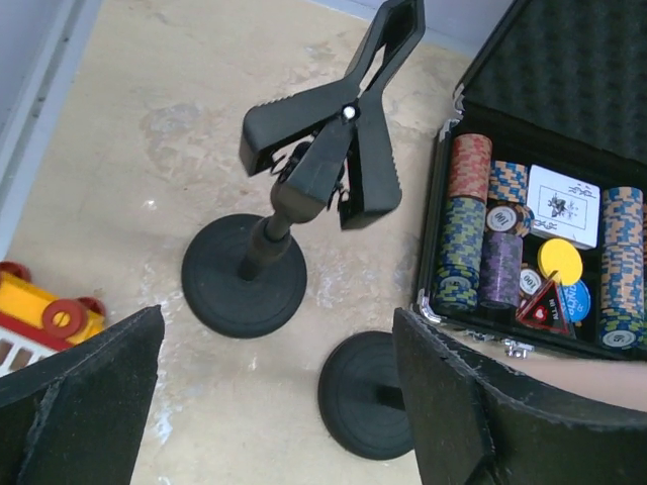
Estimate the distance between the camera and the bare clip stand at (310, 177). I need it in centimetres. 12.7 cm
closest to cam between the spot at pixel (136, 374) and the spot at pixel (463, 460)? the spot at pixel (463, 460)
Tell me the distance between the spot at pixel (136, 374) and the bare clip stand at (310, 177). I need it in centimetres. 7.5 cm
